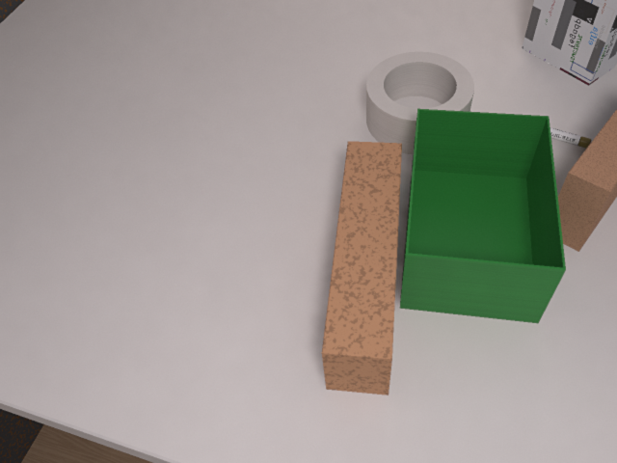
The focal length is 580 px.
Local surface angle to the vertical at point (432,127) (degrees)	0 deg
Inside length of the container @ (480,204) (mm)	162 millimeters
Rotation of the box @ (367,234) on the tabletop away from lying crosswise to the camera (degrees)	83 deg
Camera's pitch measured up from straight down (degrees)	37 deg
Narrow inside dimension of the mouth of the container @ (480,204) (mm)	113 millimeters
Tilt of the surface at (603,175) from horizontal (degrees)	0 deg
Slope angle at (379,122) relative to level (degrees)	90 deg
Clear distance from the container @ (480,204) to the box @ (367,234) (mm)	6 millimeters
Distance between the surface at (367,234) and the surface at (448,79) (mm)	250 millimeters
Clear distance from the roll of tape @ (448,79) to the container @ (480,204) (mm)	22 millimeters
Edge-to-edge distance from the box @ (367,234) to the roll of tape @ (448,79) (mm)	54 millimeters
